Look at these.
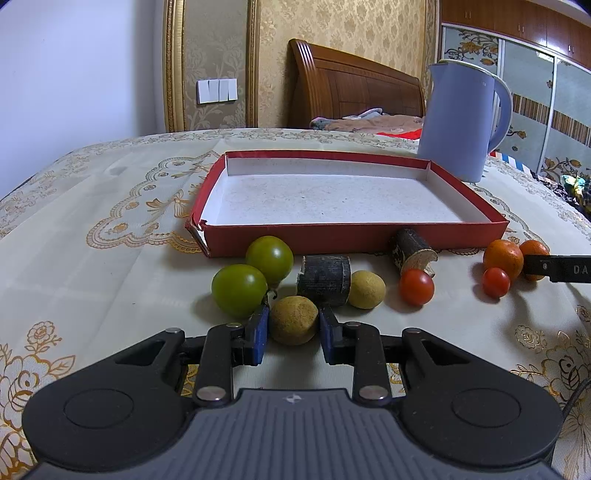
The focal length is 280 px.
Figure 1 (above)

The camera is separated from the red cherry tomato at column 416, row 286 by 179 mm.
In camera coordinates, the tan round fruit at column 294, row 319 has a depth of 135 mm.
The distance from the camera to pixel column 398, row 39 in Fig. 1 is 1703 mm.
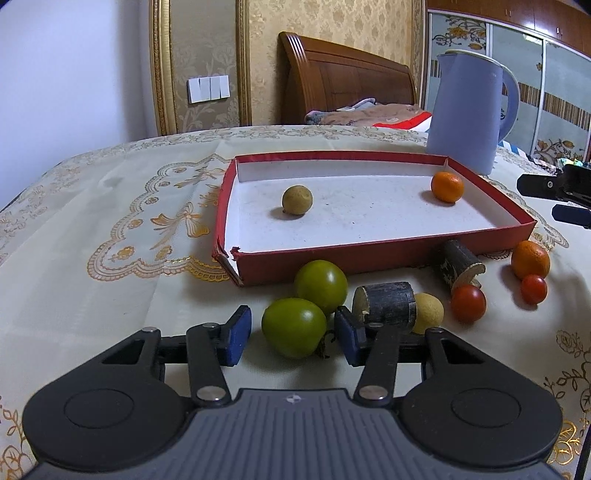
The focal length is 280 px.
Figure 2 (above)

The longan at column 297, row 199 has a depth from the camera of 258 mm.
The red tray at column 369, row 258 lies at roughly 191 mm from the camera.
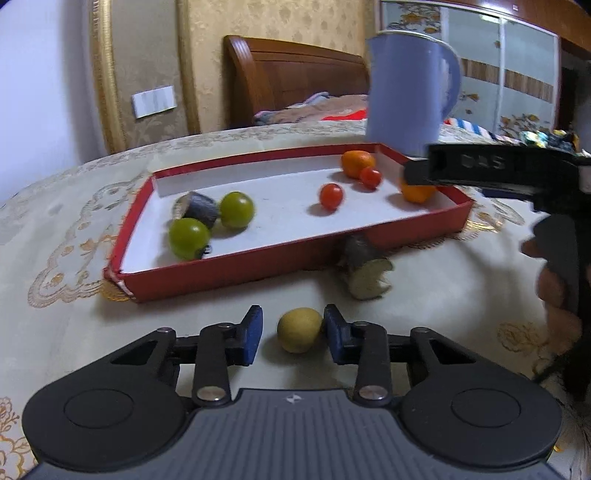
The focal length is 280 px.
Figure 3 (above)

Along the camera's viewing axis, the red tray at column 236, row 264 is 180 mm out.
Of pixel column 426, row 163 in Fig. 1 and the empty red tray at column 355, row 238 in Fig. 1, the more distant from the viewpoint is pixel column 426, row 163 in Fig. 1.
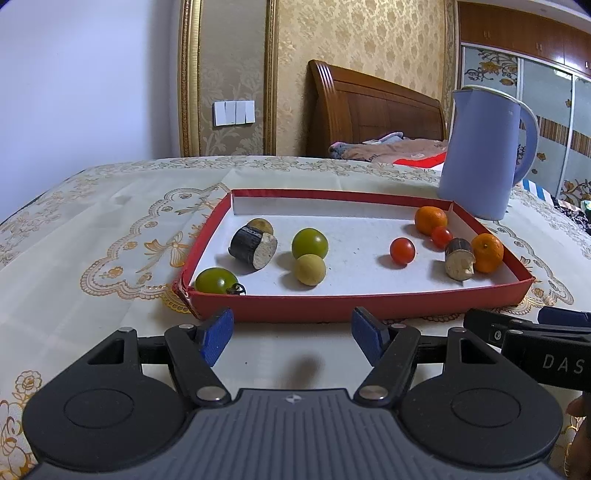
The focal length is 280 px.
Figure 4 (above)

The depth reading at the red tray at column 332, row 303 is 182 mm.
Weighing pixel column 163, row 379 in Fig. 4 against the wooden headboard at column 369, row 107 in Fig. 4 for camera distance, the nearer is pixel column 163, row 379 in Fig. 4.
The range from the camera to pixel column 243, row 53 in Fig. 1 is 892 mm.
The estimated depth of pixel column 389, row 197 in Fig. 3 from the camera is 298 mm.
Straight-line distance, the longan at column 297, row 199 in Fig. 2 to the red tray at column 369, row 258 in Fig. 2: 99 mm.
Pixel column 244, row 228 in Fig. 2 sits 250 mm from the camera.
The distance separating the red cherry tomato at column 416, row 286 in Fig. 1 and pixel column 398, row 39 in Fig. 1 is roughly 2451 mm.
